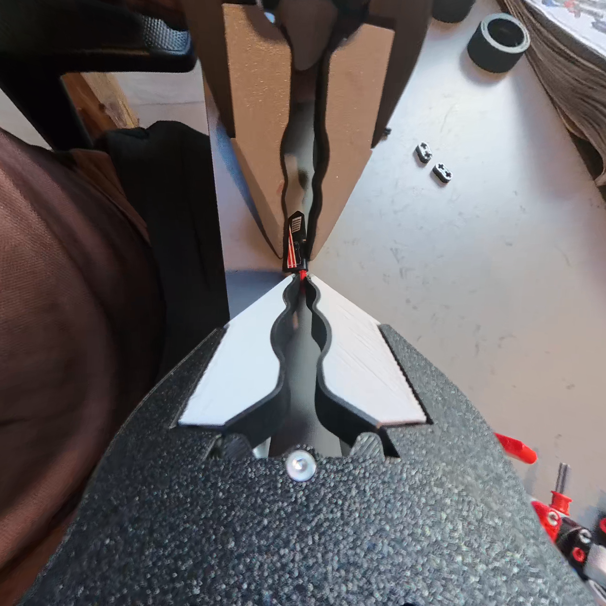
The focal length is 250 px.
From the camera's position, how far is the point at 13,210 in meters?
0.13

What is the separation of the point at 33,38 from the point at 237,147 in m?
0.23

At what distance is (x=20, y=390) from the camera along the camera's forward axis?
0.12 m

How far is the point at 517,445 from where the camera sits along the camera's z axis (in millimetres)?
127

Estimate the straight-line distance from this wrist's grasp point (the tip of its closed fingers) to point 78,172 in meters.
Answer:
0.26

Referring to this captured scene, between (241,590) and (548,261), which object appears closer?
(241,590)

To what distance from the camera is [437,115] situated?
194mm

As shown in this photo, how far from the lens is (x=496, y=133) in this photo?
0.642ft

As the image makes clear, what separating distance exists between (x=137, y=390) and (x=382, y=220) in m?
0.21

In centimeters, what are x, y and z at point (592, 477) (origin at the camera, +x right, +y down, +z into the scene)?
(16.7, 10.0, 14.6)

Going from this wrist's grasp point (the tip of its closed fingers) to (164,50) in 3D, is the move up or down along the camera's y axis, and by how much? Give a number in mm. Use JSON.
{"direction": "up", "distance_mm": 195}

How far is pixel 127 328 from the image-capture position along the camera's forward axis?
0.18m

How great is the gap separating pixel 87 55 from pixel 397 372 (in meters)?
0.32

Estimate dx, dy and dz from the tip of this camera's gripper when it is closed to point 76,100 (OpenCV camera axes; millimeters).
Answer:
(-585, -508, 503)

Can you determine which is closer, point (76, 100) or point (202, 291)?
point (202, 291)

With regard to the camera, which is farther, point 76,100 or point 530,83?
point 76,100

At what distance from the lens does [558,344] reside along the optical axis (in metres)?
0.16

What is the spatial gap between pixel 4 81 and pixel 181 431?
0.38m

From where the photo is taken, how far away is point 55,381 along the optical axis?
135 mm

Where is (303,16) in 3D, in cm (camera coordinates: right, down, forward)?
(0.0, -12.1, 10.8)

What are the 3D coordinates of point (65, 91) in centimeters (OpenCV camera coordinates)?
(-24.7, -22.0, 26.5)

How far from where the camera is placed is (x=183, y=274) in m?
0.24

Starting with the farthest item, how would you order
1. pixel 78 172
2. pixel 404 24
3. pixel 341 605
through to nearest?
pixel 78 172 → pixel 404 24 → pixel 341 605

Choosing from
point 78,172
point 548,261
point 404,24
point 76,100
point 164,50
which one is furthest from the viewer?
point 76,100

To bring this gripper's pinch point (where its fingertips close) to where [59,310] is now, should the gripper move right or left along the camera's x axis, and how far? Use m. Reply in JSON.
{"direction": "left", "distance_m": 0.132}

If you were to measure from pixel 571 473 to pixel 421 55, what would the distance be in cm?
30.9

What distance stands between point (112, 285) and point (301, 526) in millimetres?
189
